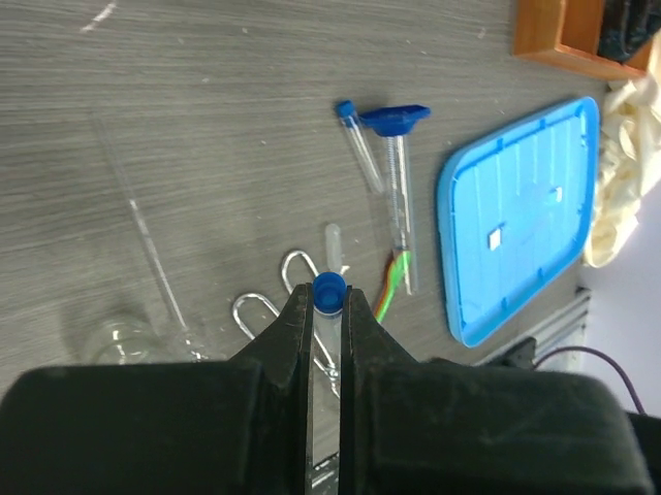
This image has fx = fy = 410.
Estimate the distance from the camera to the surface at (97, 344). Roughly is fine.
24cm
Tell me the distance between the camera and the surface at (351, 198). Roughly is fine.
34cm
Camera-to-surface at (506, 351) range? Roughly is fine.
58cm
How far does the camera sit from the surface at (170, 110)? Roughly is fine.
24cm
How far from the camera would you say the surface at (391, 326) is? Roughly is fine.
41cm
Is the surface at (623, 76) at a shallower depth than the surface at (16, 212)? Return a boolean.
False
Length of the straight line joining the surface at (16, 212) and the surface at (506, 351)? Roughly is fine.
58cm
